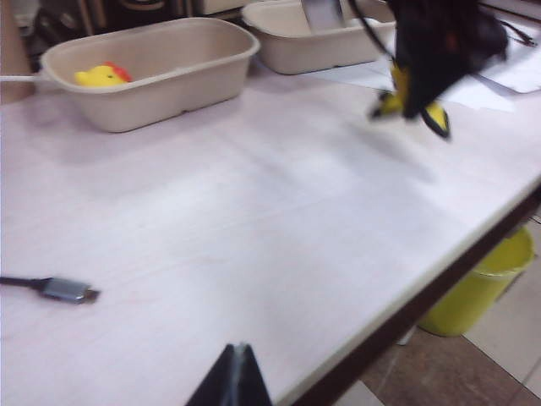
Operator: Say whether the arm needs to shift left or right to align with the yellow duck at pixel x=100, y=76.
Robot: left
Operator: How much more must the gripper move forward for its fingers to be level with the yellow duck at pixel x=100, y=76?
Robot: 26 centimeters
